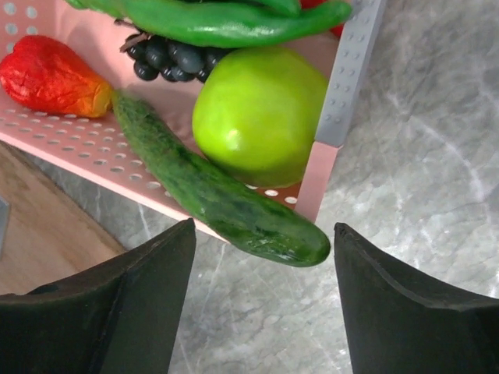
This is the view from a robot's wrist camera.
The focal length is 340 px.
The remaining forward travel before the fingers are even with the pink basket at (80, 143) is 0.09 m.
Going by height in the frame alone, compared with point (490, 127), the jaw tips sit lower.
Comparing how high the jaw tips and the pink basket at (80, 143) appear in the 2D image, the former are lower.
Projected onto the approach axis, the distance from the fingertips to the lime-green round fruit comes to 0.05 m.
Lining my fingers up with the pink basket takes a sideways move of 0.13 m to the left.
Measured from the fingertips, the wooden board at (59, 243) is 0.31 m away.
